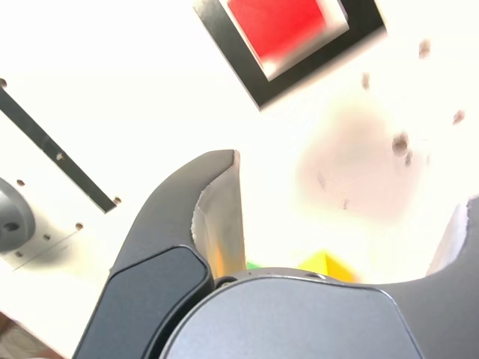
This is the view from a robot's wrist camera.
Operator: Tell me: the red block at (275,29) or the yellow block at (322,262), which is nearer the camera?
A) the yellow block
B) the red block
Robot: B
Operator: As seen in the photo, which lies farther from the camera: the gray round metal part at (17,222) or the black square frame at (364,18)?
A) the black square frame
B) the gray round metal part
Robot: B
